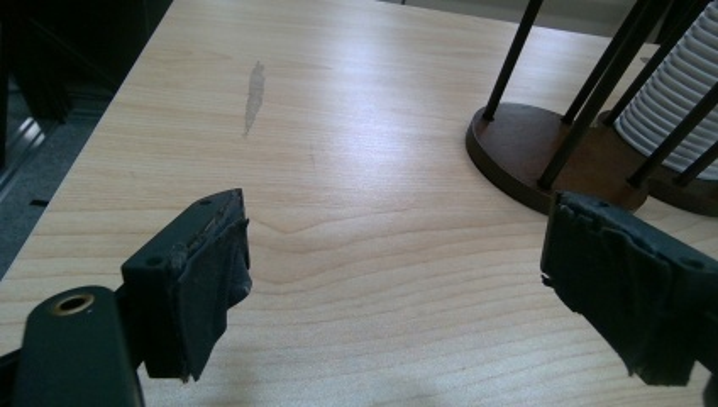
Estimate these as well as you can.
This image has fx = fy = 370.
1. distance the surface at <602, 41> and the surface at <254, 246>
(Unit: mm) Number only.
552
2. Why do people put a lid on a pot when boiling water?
It traps heat so the water boils faster.
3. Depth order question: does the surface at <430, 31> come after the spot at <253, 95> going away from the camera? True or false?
True
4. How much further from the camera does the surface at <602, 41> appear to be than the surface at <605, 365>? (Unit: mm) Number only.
350
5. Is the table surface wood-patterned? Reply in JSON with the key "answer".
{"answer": "yes"}
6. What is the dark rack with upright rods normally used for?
Holding a stack of items
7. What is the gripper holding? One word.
Nothing
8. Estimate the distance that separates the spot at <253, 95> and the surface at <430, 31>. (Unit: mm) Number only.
236
